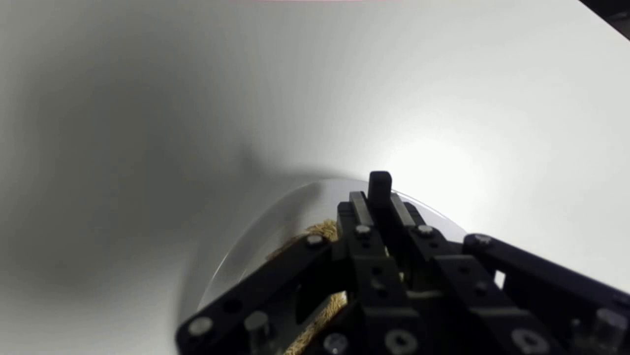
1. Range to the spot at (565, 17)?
26.6 cm
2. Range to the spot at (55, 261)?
24.0 cm
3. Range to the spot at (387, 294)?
8.7 cm
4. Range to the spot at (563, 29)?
26.7 cm
